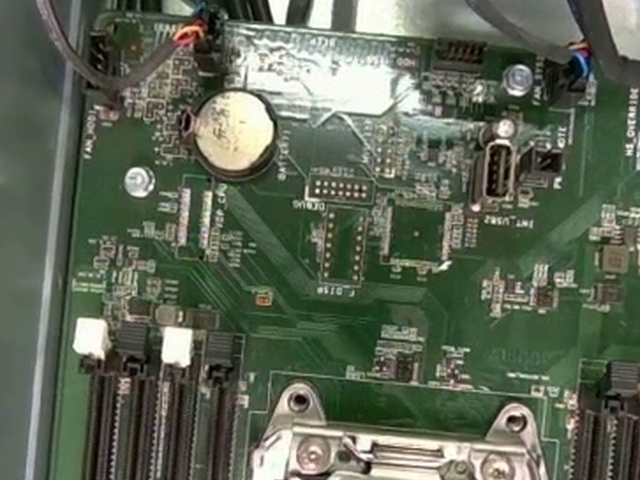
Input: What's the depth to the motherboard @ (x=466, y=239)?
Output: About 7.1 inches from the camera.
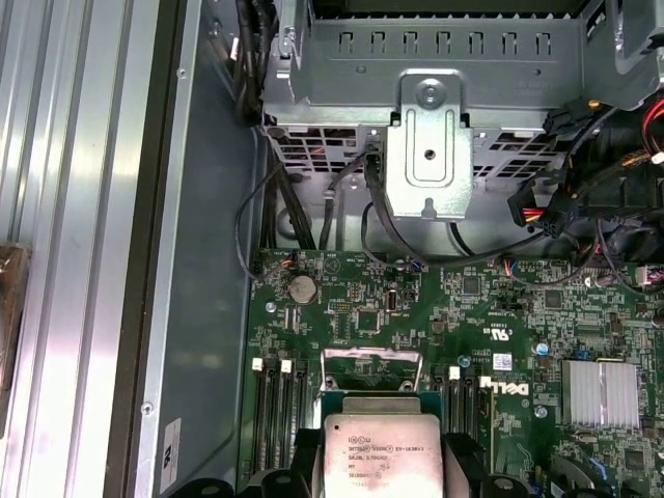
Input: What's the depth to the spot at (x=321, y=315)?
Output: About 11.9 inches from the camera.
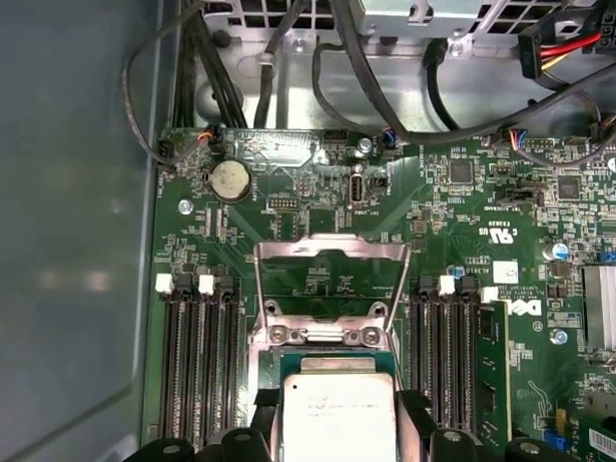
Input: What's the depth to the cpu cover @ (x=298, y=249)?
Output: About 6.2 inches from the camera.
